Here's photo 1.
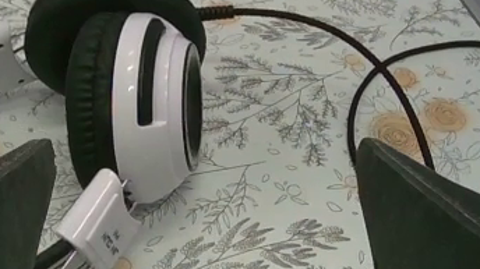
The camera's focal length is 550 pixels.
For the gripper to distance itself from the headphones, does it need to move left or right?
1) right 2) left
1
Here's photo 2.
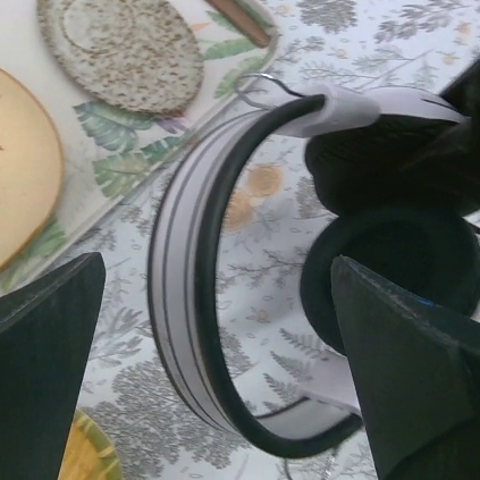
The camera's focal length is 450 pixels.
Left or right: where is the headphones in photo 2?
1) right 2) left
1
